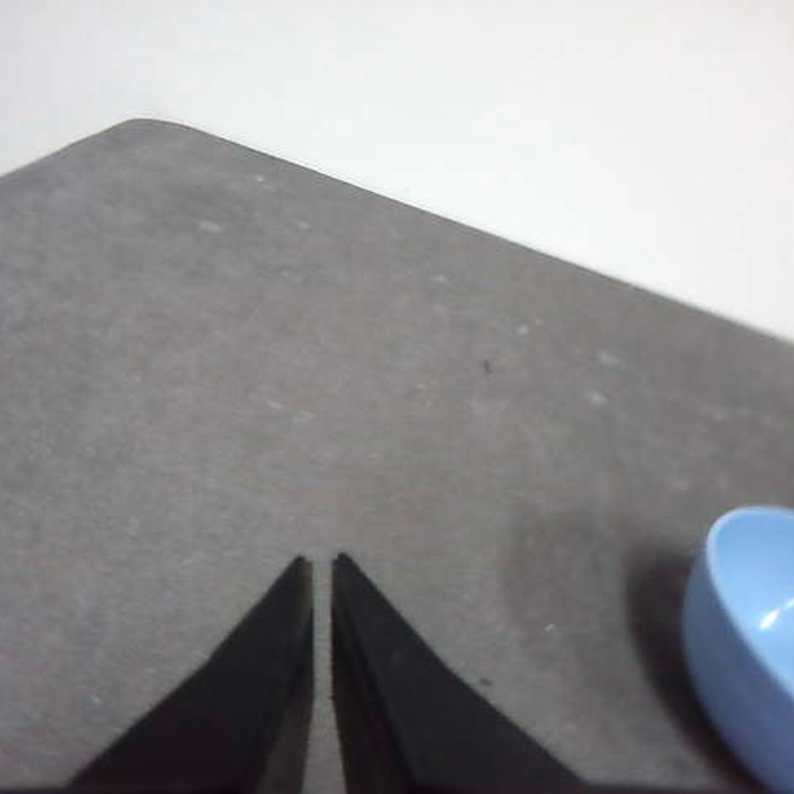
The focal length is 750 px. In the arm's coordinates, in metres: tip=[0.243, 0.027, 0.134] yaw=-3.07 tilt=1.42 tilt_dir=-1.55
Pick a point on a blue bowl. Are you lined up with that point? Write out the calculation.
Blue bowl: at (773, 636)
Spot straight below the gripper: below the image
Offset right in the image: about 0.225 m
Offset up in the image: about 0.131 m
Image right, in the arm's axes = (cos(yaw), sin(yaw)) = (cos(-3.07), sin(-3.07)) = (-0.997, -0.072)
Image up, in the arm's axes = (-sin(yaw), cos(yaw)) = (0.072, -0.997)
Move = offset right * image right + offset up * image up = 0.225 * (-0.997, -0.072) + 0.131 * (0.072, -0.997) = (-0.215, -0.147) m
New position = tip + move = (0.243, 0.027) + (-0.215, -0.147) = (0.028, -0.120) m
Distance to move = sqrt((-0.215)^2 + (-0.147)^2) = 0.260 m
Lined up (within 0.02 m)? 0.260 >= 0.02, so no
